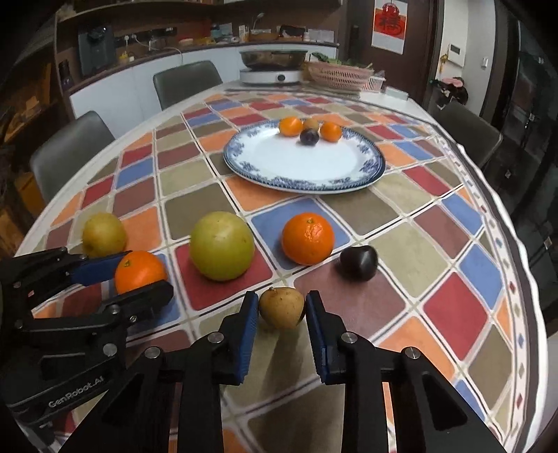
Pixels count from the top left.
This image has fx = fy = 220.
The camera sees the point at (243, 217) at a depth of 0.198 m.
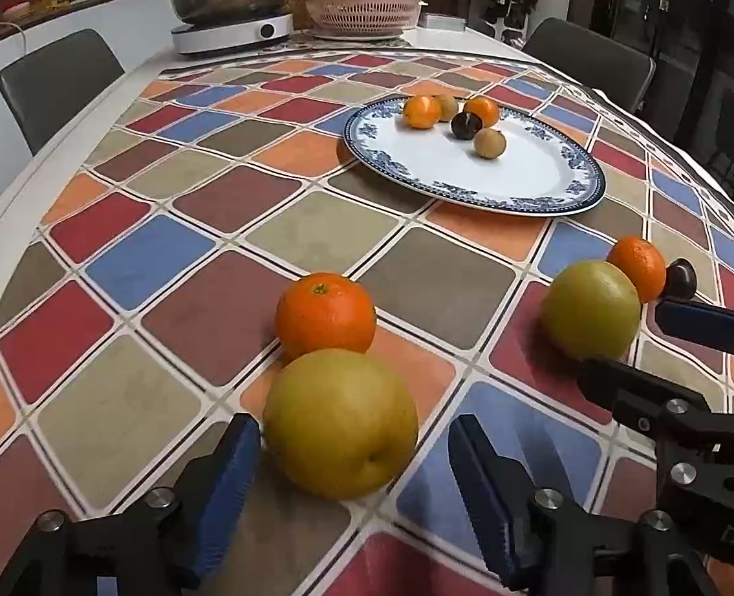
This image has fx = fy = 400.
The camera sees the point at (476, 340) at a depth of 0.177 m.
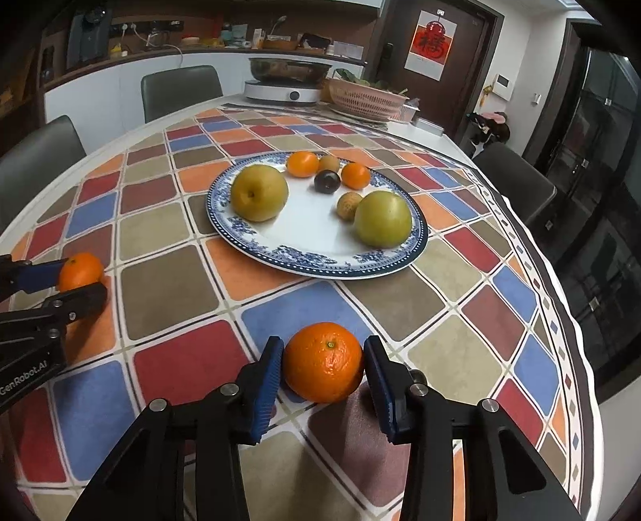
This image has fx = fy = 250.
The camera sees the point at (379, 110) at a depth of 0.572 m.
